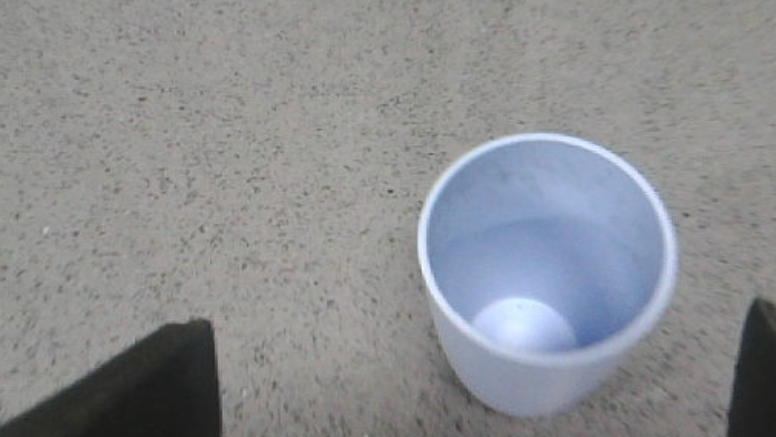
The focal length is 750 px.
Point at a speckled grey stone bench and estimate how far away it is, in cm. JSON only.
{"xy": [290, 89], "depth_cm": 39.3}
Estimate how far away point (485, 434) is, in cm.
30.2
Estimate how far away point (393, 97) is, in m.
0.391
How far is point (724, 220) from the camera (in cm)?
35.8
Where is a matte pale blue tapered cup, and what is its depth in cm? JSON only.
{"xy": [548, 270], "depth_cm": 31.2}
